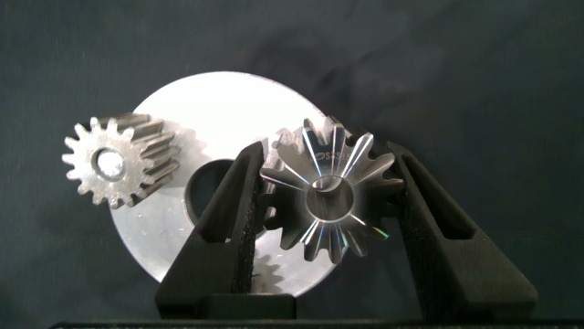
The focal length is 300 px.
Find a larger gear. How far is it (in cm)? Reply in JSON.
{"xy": [329, 188], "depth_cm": 9.8}
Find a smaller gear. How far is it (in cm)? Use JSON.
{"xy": [120, 159], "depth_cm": 12.6}
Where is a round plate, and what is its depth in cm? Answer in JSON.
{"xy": [225, 110], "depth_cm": 14.0}
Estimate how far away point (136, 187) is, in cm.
13.0
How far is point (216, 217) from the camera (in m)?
0.083
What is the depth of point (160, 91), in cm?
14.1
